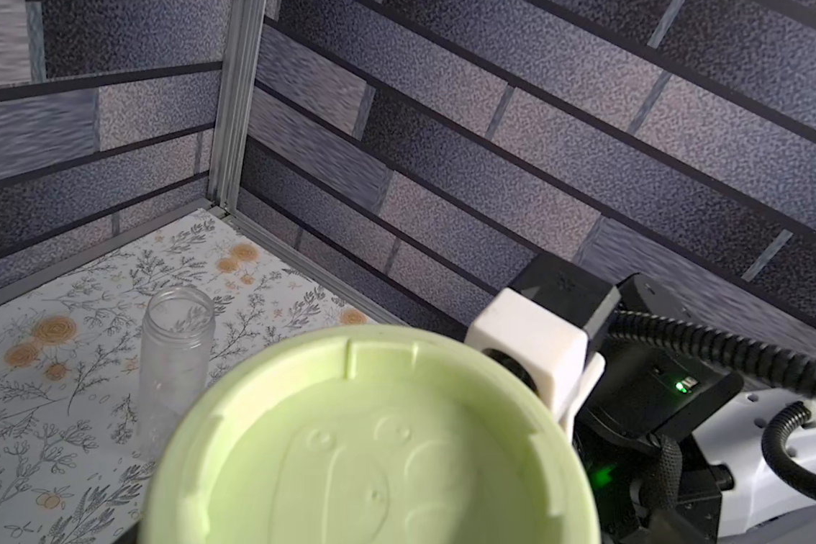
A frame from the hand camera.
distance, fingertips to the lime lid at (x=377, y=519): 1.6 cm
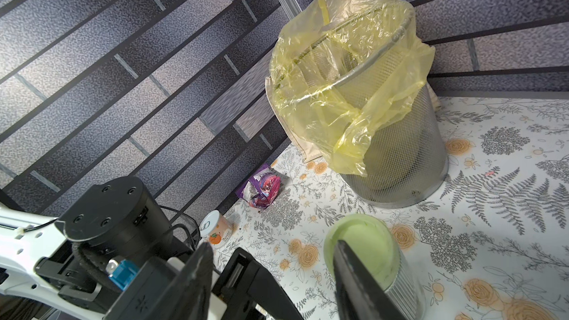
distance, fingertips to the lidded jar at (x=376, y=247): 20.5 cm
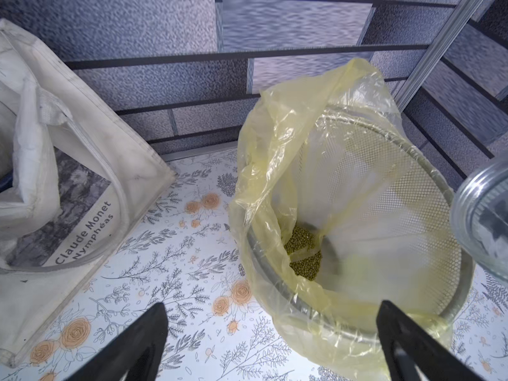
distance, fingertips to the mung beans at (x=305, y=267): 34.4 cm
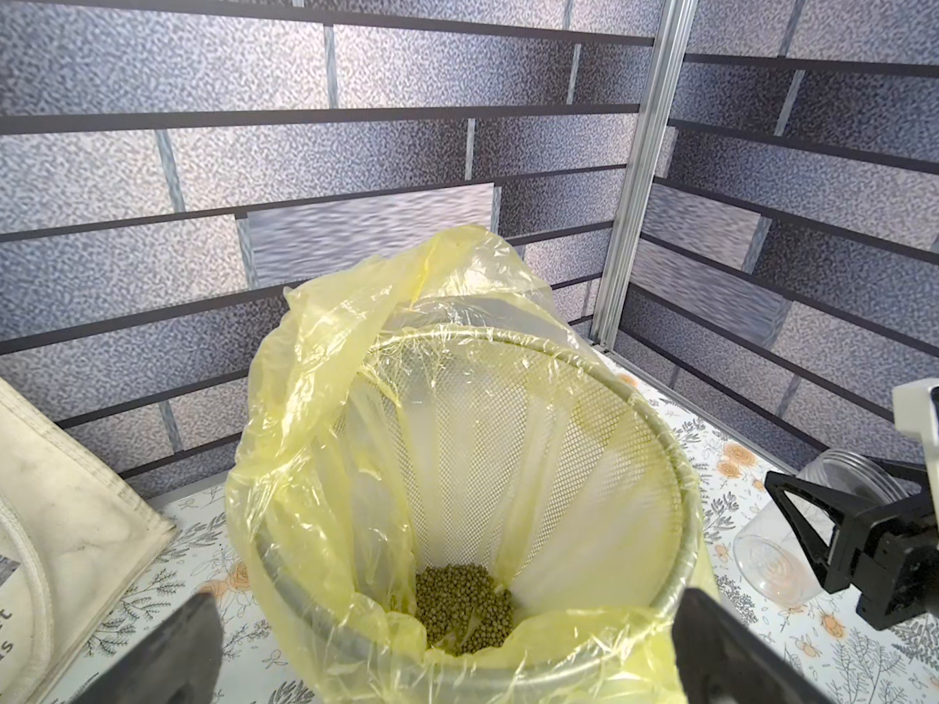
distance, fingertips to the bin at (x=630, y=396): 23.5 cm
